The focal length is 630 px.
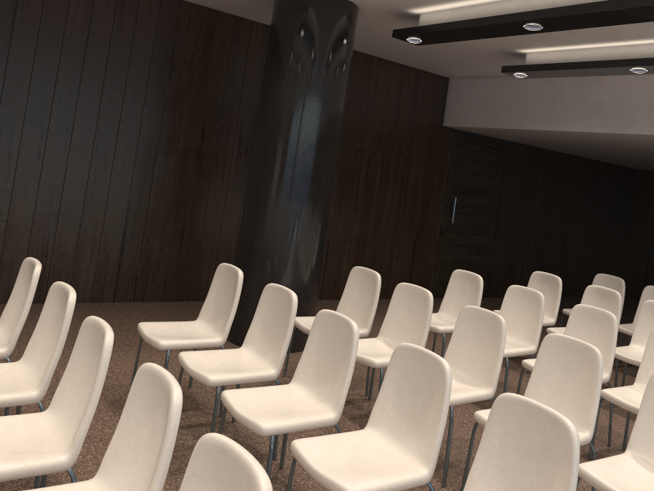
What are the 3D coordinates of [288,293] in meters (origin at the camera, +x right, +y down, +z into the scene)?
(-0.23, 0.28, 3.78)

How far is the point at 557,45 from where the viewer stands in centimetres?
591

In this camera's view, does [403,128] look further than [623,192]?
No

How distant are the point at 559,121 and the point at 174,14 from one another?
4564 millimetres

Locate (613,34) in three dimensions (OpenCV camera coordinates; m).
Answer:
(2.52, -1.83, 5.25)

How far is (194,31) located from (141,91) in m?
0.86

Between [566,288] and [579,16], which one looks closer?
[579,16]

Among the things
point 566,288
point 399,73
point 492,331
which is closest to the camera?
point 492,331

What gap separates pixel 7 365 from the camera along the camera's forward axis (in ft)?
10.5

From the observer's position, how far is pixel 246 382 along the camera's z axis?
11.7 ft

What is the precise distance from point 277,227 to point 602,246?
8.31m

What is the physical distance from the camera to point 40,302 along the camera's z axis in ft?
19.9

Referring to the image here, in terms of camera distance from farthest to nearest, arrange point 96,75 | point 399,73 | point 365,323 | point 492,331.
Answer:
point 399,73, point 96,75, point 365,323, point 492,331

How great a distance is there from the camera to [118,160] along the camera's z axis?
20.4 feet

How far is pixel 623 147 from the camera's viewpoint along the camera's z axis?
26.9ft

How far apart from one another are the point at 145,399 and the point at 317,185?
3.47 meters

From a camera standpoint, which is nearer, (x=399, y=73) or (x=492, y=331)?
(x=492, y=331)

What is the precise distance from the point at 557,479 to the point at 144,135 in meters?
5.16

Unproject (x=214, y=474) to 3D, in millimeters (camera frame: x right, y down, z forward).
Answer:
(-296, 592, 1780)

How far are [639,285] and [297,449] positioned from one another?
36.2 feet

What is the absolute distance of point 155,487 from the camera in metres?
1.99

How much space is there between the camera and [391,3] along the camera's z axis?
5.27m

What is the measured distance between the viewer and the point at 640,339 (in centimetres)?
568
